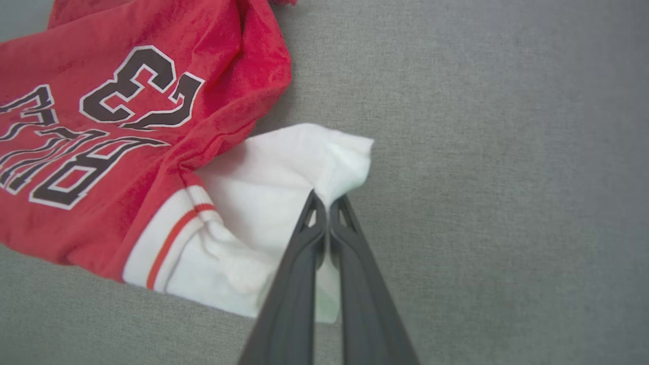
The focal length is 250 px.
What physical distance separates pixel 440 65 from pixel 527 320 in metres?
0.20

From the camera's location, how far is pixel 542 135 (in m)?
0.18

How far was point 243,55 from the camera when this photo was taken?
0.21 metres

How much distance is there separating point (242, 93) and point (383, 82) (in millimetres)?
115

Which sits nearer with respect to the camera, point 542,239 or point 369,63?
point 542,239

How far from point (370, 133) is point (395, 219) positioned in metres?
0.07

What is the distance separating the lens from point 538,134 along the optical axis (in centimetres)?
18.0

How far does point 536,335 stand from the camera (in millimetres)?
155

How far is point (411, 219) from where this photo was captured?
0.17 meters

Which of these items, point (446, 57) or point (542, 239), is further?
point (446, 57)

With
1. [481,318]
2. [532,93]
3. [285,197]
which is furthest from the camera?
[532,93]

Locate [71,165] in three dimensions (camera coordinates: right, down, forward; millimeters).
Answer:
(-158, -9, 149)

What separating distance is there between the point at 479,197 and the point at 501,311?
7.7cm

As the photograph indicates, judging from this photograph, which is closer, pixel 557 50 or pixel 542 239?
pixel 542 239

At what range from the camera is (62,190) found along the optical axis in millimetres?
135

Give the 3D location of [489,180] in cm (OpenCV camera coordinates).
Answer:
(12.0, 0.1, 17.6)

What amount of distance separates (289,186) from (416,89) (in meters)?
0.13

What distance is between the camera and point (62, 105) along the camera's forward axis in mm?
203

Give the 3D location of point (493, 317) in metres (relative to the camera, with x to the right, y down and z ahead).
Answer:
(0.114, 0.093, 0.160)

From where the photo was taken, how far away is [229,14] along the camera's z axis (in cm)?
19.5

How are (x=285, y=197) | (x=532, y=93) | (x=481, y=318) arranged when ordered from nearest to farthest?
(x=285, y=197) → (x=481, y=318) → (x=532, y=93)

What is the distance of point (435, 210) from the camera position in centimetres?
17.5

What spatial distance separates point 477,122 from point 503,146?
26mm
